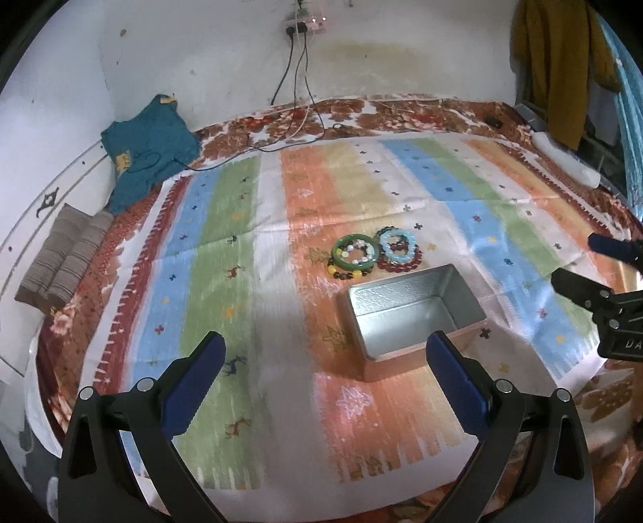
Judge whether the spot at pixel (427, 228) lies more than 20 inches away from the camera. no
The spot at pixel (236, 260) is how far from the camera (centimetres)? It's roughly 40 centimetres from the lens.
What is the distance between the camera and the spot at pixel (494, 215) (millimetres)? 436 millimetres, roughly.
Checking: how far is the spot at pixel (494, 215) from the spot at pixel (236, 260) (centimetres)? 53 centimetres or so.
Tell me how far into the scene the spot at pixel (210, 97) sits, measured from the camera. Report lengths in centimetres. Around 82 centimetres.
